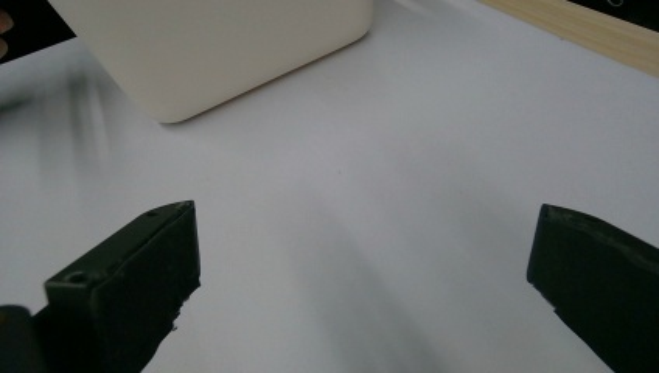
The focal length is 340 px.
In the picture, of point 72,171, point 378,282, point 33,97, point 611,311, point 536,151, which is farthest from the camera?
point 33,97

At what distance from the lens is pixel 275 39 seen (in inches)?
11.38

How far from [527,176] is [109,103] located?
394 millimetres

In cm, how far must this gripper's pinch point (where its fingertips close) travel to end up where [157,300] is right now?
6.3

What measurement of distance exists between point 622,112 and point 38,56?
2.110 feet

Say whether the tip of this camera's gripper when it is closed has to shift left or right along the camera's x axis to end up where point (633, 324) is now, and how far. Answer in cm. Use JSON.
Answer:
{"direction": "right", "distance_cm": 4.9}

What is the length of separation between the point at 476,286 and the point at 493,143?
0.365 feet

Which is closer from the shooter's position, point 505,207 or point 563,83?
point 505,207

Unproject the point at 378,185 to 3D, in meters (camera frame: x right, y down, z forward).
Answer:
(0.035, -0.001, 0.237)

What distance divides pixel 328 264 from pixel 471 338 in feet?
0.284

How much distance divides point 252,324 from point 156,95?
0.643ft

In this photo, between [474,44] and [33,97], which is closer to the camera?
[474,44]

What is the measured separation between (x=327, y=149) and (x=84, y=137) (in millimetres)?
244

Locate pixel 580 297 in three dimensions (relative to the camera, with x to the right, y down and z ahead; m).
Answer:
(0.056, 0.025, 0.075)

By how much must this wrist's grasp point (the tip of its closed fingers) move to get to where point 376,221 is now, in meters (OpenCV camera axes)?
(0.023, 0.014, 0.108)

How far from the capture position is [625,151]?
0.731ft

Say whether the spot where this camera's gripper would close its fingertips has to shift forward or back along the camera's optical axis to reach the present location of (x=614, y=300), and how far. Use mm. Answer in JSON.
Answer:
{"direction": "back", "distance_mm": 45}

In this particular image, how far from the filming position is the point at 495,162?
0.234 meters

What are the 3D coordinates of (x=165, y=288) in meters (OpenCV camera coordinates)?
(-0.036, 0.022, 0.073)

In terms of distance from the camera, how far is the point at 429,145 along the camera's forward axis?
0.828ft

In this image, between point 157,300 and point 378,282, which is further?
point 378,282

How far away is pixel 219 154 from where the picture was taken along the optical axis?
0.922 feet

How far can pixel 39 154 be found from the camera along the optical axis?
322mm

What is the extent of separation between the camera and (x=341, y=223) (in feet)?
0.734

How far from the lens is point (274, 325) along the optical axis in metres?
0.191

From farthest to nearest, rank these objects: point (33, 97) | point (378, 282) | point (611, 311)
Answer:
point (33, 97), point (378, 282), point (611, 311)

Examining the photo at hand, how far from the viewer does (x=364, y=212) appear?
22.6cm
